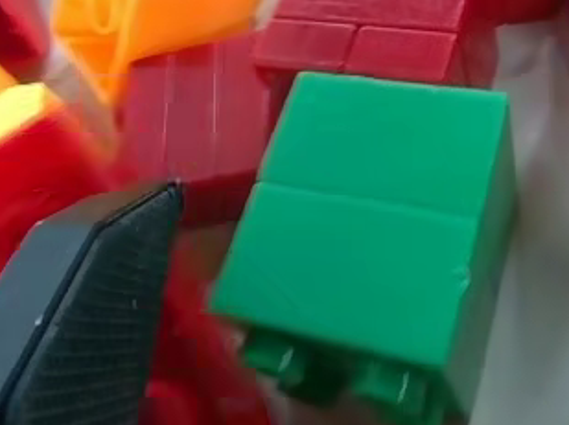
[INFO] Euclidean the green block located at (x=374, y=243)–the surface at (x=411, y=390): 2 centimeters
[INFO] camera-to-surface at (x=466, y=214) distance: 9 centimeters
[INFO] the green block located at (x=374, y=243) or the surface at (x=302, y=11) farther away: the surface at (x=302, y=11)
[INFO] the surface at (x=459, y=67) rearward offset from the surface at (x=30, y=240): 3 centimeters
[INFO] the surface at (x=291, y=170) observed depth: 10 centimeters
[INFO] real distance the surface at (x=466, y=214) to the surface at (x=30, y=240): 5 centimeters
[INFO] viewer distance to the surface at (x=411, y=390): 9 centimeters
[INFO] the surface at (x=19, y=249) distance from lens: 8 centimeters
